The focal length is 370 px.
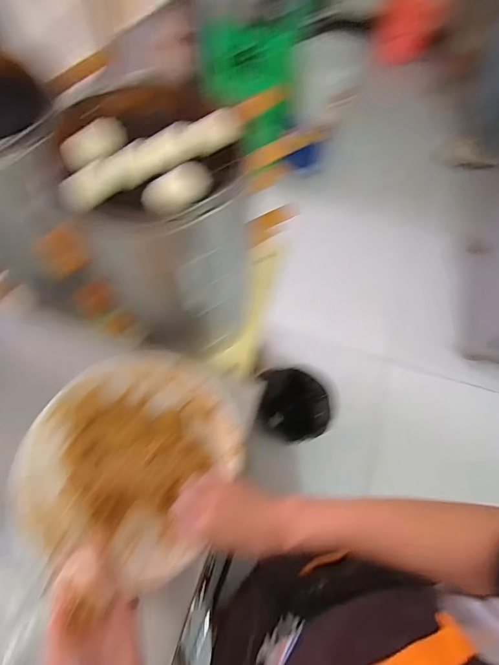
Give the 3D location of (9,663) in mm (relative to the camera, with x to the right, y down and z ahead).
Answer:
(-292, 402, 451)

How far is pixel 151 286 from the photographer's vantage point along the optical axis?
59.9 centimetres

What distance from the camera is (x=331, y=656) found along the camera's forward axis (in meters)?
0.28

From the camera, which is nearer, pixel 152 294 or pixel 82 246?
pixel 82 246

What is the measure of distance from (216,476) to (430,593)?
9.51 inches

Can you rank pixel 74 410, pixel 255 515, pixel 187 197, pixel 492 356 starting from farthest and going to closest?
pixel 492 356 → pixel 74 410 → pixel 187 197 → pixel 255 515

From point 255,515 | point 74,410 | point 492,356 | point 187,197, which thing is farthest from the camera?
point 492,356

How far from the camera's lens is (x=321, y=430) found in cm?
118.5

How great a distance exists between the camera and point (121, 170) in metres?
0.44

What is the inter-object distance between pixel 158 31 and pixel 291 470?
168.2cm

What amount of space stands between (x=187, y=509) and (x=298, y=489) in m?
1.06

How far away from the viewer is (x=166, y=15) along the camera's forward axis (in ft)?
4.38

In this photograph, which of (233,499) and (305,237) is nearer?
(233,499)

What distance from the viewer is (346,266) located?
1.67 m

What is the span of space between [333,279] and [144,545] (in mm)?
1387

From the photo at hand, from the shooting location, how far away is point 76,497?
1.587ft

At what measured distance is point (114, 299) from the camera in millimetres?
608

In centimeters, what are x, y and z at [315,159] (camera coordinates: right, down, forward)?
(31.2, -82.6, 176.6)

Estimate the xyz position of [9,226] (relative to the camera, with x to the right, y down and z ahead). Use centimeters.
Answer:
(-39.9, -17.7, 61.7)

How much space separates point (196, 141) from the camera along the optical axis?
1.515 ft

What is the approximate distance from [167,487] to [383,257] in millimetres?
1495

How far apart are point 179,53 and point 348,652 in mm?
1745

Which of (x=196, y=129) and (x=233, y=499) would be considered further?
(x=196, y=129)
